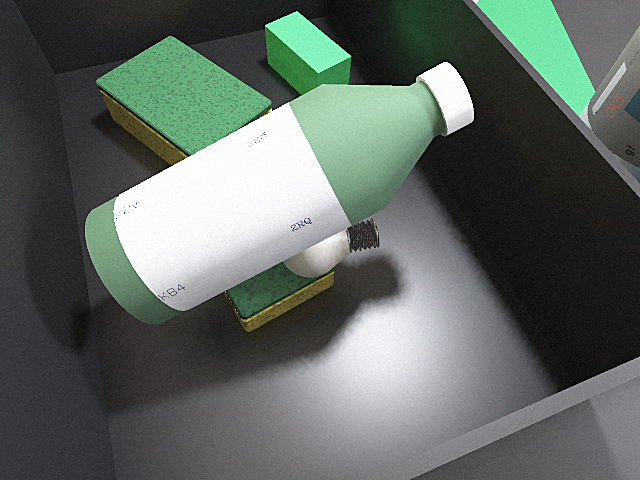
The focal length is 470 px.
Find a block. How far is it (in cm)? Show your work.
Location: (305, 54)
Endpoints: (286, 79), (324, 34)
Apparent size = √((324 − 286)² + (79 − 34)²) = 59 px
Real size ≈ 4.6 cm
Distance from the camera = focal length × real size ÷ apparent size = 470 × 4.6 ÷ 59 = 36.6 cm
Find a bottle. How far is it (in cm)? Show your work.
Location: (268, 191)
Endpoints: (102, 280), (465, 86)
Apparent size = √((465 − 102)² + (280 − 86)²) = 412 px
Real size ≈ 17.5 cm
Distance from the camera = focal length × real size ÷ apparent size = 470 × 17.5 ÷ 412 = 20.0 cm
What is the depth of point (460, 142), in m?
0.306
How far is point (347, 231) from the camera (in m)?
0.255
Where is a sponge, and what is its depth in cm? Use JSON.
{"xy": [178, 100], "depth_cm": 32.6}
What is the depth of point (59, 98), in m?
0.377
